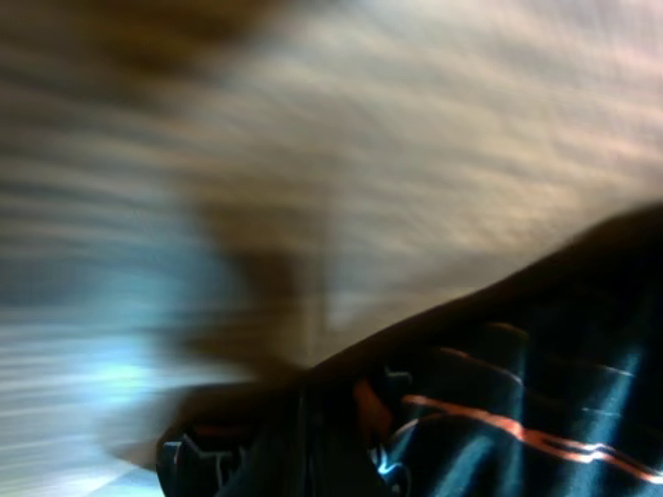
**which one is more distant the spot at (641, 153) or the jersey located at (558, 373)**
jersey located at (558, 373)

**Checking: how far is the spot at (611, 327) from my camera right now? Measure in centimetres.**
9.6

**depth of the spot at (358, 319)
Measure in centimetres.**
8.3

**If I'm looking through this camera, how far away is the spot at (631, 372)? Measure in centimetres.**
9.4

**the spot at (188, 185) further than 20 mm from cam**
yes

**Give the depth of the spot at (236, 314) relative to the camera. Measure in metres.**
0.071

